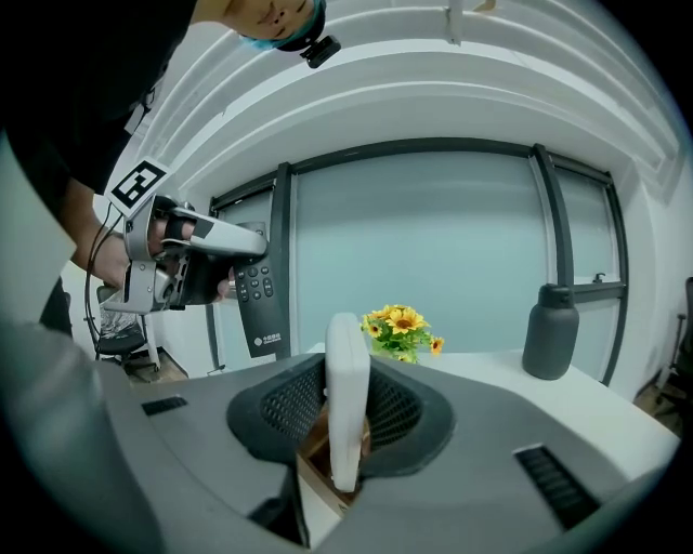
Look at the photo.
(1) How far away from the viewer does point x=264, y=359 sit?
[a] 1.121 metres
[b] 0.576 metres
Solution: [a] 1.121 metres
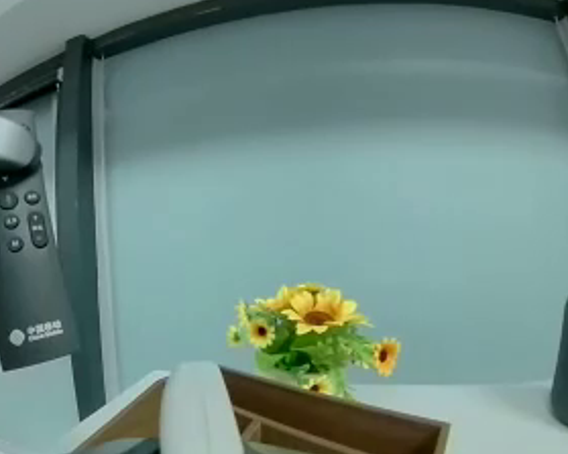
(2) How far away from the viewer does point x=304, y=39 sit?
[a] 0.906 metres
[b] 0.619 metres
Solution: [a] 0.906 metres
